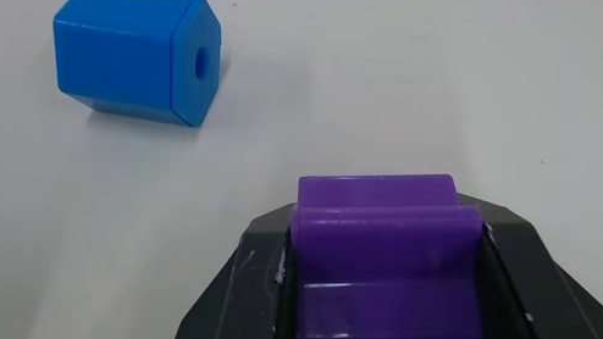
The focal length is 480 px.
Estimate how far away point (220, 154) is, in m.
0.130
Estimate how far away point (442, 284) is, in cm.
7.7
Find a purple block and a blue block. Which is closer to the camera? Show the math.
Purple block: pixel (386, 268), depth: about 7.6 cm
Blue block: pixel (138, 51), depth: about 11.5 cm
Depths: 7.6 < 11.5
Closer to the camera: purple block
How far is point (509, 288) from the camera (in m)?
0.064
